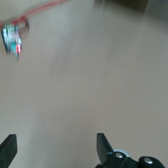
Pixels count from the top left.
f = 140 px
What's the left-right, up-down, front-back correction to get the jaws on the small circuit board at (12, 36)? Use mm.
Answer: 104mm to the left, 154mm up, 135mm forward.
